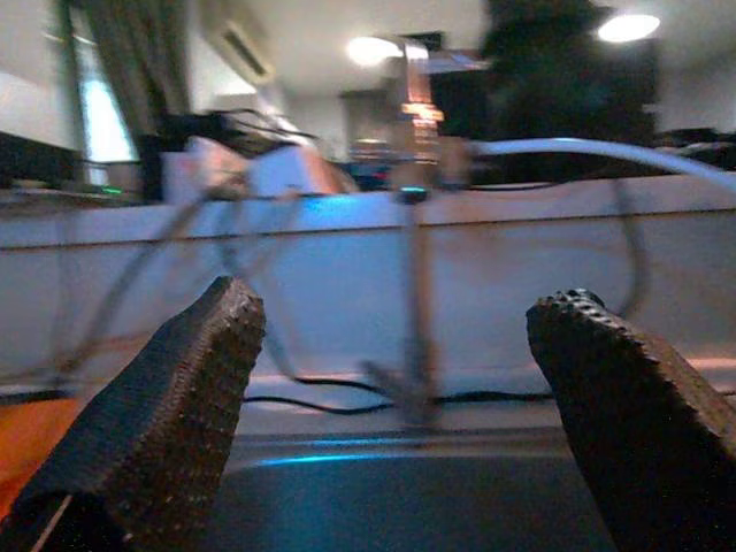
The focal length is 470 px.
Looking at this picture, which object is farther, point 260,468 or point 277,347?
point 277,347

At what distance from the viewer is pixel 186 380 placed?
6.7 centimetres

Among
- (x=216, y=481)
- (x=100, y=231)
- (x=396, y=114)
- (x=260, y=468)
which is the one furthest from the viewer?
(x=100, y=231)

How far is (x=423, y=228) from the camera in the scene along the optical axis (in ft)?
1.53

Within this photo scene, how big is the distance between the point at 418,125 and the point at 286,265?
0.912ft

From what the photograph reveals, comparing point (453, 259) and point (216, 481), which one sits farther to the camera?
point (453, 259)

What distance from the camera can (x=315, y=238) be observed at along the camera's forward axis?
0.48 m

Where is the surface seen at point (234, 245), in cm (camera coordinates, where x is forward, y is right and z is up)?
(49.3, -14.3, 2.6)

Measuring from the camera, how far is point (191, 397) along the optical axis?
66mm

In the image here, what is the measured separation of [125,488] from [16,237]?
1.905ft

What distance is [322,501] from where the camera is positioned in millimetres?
420

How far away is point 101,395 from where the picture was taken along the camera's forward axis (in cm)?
6.6

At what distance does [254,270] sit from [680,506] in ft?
1.52

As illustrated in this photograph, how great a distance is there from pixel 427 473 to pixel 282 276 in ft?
0.79

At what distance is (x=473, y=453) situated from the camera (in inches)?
16.30

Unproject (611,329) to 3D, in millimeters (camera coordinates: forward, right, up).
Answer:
(78, 41, -10)

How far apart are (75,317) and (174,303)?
0.393 feet

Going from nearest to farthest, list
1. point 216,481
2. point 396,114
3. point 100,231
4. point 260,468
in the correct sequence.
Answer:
point 216,481, point 396,114, point 260,468, point 100,231

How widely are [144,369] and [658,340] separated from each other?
0.08 metres

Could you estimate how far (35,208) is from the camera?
18.67 inches

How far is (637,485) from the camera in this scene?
7.0 centimetres

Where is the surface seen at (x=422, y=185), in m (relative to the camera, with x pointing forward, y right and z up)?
(0.242, 0.028, 0.044)

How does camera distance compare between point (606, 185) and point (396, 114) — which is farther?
point (606, 185)
